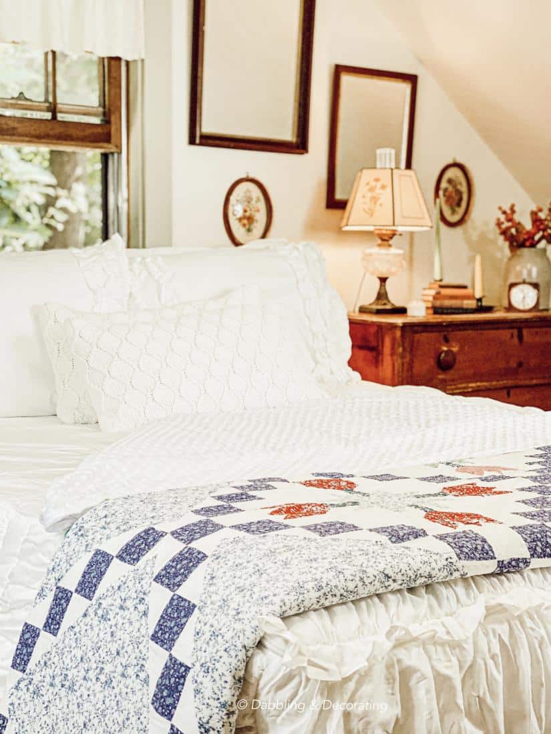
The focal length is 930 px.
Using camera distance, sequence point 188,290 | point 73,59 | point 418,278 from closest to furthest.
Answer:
point 188,290
point 73,59
point 418,278

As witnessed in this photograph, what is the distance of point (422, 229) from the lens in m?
3.28

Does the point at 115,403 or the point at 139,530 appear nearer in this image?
the point at 139,530

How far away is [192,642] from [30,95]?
2.31 metres

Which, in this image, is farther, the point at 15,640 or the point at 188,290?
the point at 188,290

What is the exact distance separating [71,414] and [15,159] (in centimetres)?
119

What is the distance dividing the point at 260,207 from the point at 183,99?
0.46 metres

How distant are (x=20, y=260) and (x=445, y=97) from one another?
207 cm

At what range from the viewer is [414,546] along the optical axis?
1.16 m

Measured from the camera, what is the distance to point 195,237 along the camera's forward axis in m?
3.15

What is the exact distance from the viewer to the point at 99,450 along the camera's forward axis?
1854mm

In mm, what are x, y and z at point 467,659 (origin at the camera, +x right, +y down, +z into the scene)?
(225, 344, 1096)

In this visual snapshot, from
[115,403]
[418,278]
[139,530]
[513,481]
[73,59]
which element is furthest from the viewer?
[418,278]

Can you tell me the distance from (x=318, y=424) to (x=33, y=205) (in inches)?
59.9

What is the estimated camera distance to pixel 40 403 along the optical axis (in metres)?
2.23

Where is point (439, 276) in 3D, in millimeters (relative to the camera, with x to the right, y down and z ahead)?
(614, -340, 3508)

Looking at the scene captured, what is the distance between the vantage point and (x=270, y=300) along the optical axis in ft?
8.14

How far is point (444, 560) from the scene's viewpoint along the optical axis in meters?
1.14

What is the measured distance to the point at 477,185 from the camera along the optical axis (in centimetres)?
382

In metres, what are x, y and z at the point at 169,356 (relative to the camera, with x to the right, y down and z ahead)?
(-0.24, -0.02, 2.08)

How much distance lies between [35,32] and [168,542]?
2.07 m

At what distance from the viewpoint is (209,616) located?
1052 mm

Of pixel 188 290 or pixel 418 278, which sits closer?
pixel 188 290
